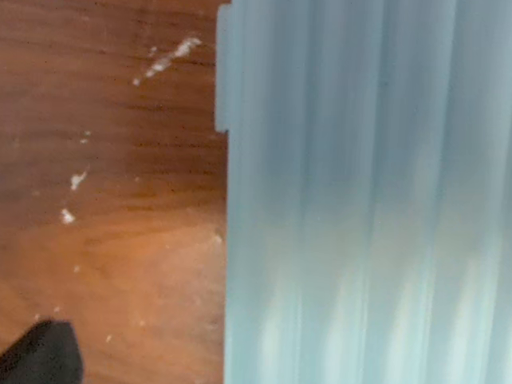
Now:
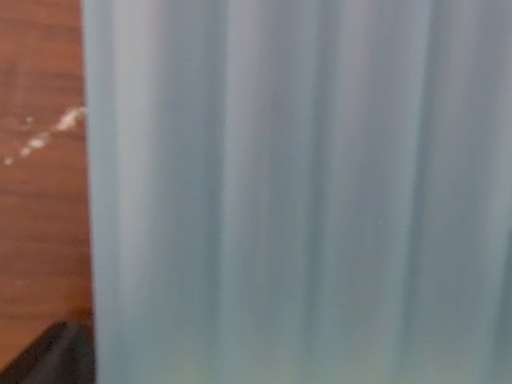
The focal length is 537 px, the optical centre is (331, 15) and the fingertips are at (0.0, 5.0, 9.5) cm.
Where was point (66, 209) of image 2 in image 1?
[177, 119]
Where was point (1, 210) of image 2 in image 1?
[127, 121]
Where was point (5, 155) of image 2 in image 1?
[134, 77]
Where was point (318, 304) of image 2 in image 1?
[379, 163]
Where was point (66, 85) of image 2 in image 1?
[183, 21]
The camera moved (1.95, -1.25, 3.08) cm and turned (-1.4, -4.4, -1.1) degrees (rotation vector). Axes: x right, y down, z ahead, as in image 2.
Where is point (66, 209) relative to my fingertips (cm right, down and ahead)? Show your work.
Same point in image 1: (177, 119)
Lens distortion: small
Corrected for the turn = (177, 119) rotated by (1.4, 4.4, 1.1) degrees = (220, 101)
Disparity in x = 220 - 66 = 154 px
Pixels from centre = 220 - 331 = -111 px
Depth = (focal length · move right - pixels from centre · move ahead) / disparity = (537 · 1.95 - (-111) · 3.08) / 154 = (1047.15 - (-341.88)) / 154 = 1389.03 / 154 = 9.0 cm
Right of the camera ≈ -4.5 cm
Down from the camera ≈ 3.0 cm
Offset = (right, down, depth) - fingertips = (-4.5, 3.0, 9.0) - (0.0, 5.0, 9.5) = (-4.5, -2.0, -0.5) cm
Between the fingers? no
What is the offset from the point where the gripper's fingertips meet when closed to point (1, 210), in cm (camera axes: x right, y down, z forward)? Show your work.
Same point in image 1: (127, 121)
Lens distortion: small
Corrected for the turn = (127, 121) rotated by (1.4, 4.4, 1.1) degrees = (172, 101)
Disparity in x = 172 - 1 = 171 px
Pixels from centre = 172 - 331 = -159 px
Depth = (focal length · move right - pixels from centre · move ahead) / disparity = (537 · 1.95 - (-159) · 3.08) / 171 = (1047.15 - (-489.72)) / 171 = 1536.87 / 171 = 9.0 cm
Right of the camera ≈ -5.5 cm
Down from the camera ≈ 3.0 cm
Offset = (right, down, depth) - fingertips = (-5.5, 3.0, 9.0) - (0.0, 5.0, 9.5) = (-5.5, -2.0, -0.5) cm
Between the fingers? no
